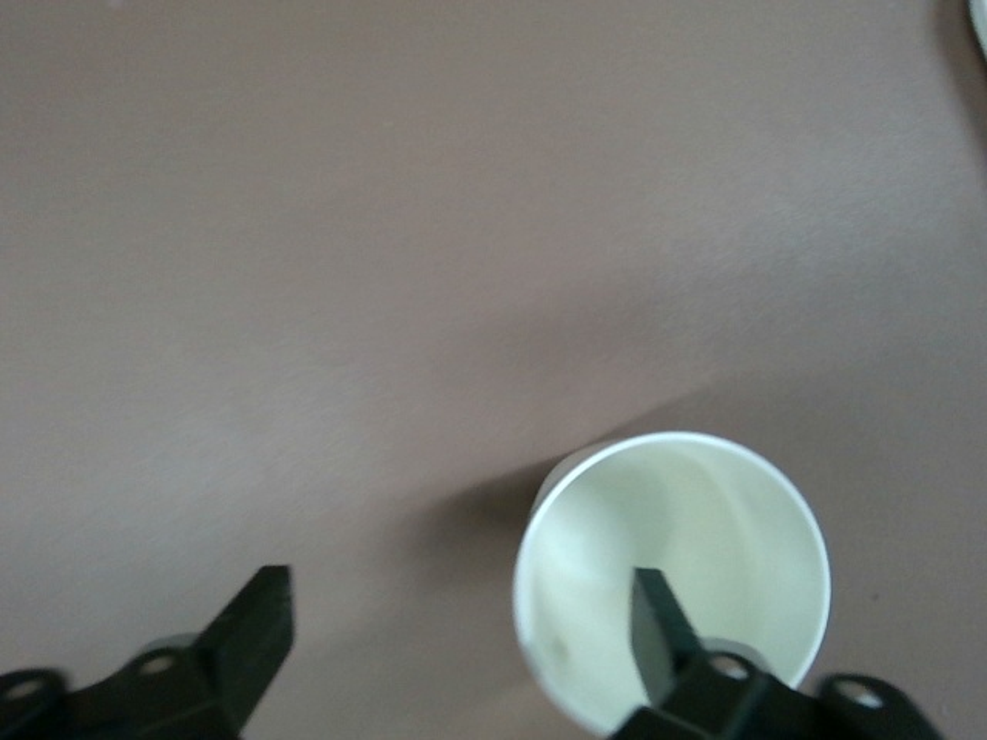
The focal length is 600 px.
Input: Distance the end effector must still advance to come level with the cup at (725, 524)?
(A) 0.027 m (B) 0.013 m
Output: (A)
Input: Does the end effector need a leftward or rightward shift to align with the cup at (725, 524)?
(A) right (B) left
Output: (A)
